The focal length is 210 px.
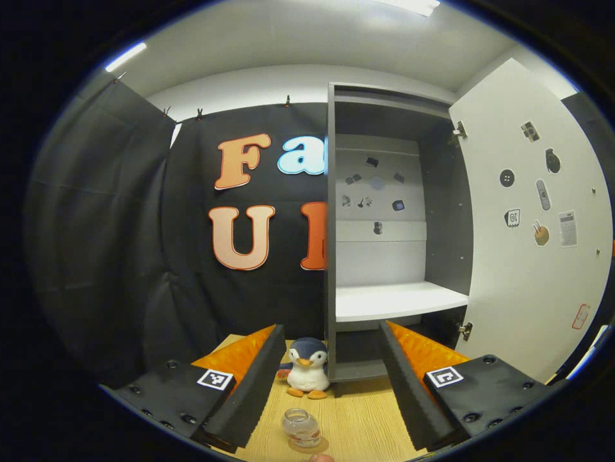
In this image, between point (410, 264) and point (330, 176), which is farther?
point (410, 264)

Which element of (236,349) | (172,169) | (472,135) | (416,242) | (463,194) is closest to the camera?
(236,349)

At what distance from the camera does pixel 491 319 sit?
26.2 centimetres

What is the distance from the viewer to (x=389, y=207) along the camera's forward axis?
66.8cm

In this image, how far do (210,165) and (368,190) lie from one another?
0.760 m

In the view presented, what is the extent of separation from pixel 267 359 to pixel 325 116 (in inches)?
42.57

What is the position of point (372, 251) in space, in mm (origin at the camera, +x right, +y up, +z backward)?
(219, -80, -662)

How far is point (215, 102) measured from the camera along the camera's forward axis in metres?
0.950

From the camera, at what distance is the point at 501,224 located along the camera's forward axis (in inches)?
10.75

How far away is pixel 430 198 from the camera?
0.609 metres

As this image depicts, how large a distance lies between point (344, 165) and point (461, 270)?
54.5cm

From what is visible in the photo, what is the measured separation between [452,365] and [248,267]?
0.844 metres

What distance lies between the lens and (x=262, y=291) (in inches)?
32.23

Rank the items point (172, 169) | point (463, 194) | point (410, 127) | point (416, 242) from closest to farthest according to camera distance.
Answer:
point (463, 194), point (410, 127), point (416, 242), point (172, 169)

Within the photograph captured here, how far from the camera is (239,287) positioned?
2.717 feet

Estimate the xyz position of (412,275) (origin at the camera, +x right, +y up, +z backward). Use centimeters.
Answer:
(37.2, -18.1, -64.4)

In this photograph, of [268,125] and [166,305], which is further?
[268,125]

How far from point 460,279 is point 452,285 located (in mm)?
48

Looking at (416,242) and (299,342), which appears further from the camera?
(416,242)

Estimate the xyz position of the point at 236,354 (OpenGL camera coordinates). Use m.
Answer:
(-0.044, -0.082, -0.095)

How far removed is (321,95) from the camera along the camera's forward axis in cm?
89.7

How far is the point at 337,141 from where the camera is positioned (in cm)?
70.1

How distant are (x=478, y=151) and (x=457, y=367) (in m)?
0.507
